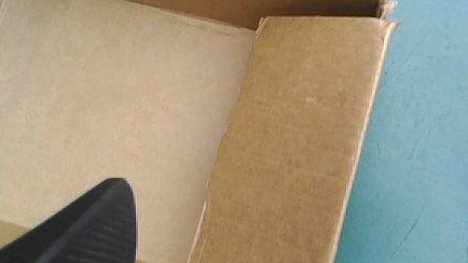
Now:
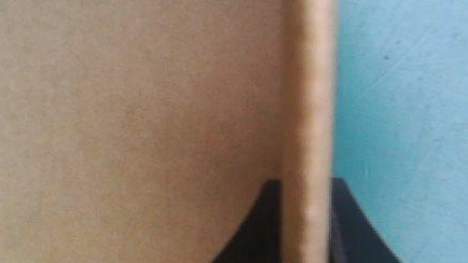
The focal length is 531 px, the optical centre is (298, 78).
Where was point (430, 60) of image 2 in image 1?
[417, 74]
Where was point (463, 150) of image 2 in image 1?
[446, 133]
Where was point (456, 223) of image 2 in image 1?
[447, 186]
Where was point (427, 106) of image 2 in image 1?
[418, 104]
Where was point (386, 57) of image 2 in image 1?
[386, 73]
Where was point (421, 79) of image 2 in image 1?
[412, 86]
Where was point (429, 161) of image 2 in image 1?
[423, 142]
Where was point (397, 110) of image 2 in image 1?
[397, 108]
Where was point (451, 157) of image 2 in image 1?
[438, 139]
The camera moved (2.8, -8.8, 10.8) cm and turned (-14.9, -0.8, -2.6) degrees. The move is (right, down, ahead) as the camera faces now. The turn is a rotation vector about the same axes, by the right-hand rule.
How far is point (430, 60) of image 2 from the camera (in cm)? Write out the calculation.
Match in image 1: (417, 74)
Lens distortion: small
Without the rotation = (417, 74) rotated by (14.9, 0.8, 2.6) degrees = (433, -62)
Shift in y = -62 - 60 = -122 px
Pixels from centre = -62 - 78 = -140 px
Depth = (focal length · move down - pixels from centre · move ahead) / shift = (531 · (-8.8) - (-140) · 10.8) / (-122) = (-4672.8 - (-1512)) / (-122) = -3160.8 / (-122) = 25.9 cm
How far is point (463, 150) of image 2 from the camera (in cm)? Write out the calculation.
Match in image 1: (446, 133)
Lens distortion: small
Without the rotation = (446, 133) rotated by (14.9, 0.8, 2.6) degrees = (455, 1)
Shift in y = 1 - 150 = -149 px
Pixels from centre = 1 - 78 = -77 px
Depth = (focal length · move down - pixels from centre · move ahead) / shift = (531 · (-8.8) - (-77) · 10.8) / (-149) = (-4672.8 - (-831.6)) / (-149) = -3841.2 / (-149) = 25.8 cm
